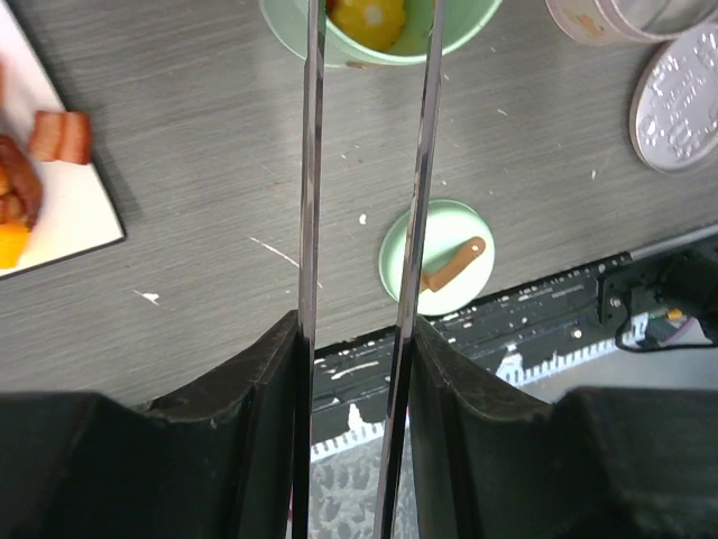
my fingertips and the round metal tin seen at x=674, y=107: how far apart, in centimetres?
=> 44.2 cm
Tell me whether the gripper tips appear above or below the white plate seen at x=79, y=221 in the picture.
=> below
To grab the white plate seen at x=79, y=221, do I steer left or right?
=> left
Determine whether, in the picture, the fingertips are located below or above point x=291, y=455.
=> above
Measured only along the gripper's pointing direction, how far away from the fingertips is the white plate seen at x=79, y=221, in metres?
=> 0.141 m
